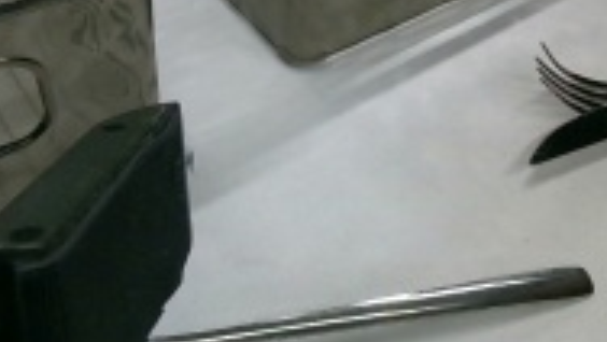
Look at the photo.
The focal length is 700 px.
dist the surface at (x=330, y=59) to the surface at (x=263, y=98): 1.3 inches
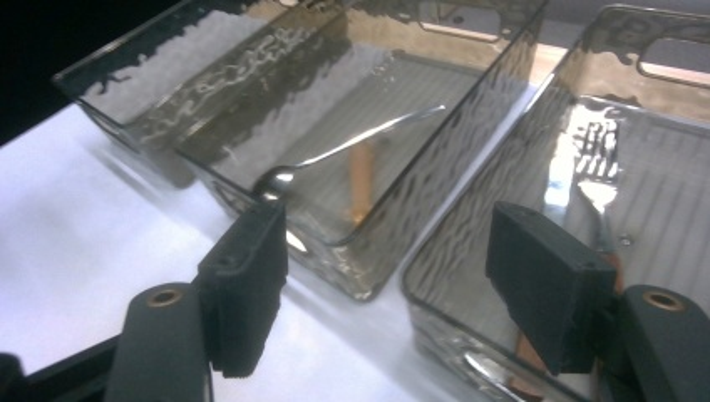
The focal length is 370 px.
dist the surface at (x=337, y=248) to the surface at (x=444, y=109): 8.2 inches
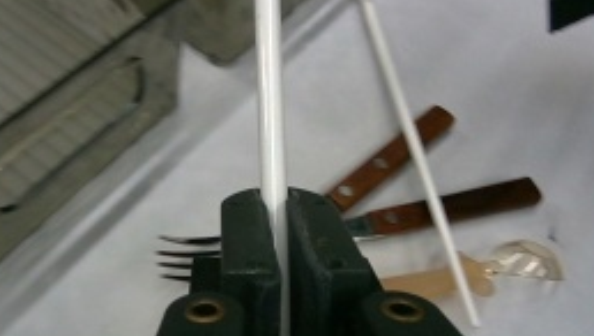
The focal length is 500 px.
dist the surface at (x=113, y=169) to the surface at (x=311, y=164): 4.0 inches
